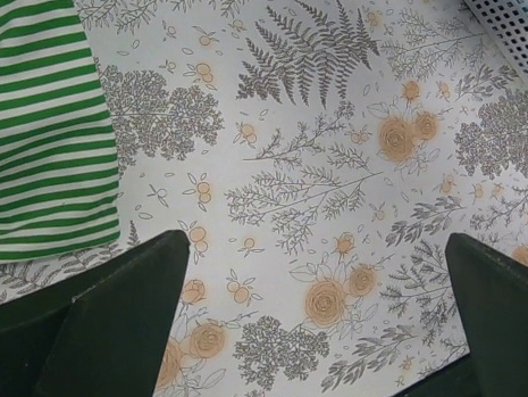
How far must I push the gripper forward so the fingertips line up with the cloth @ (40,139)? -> 10.7 cm
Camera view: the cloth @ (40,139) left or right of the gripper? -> Left
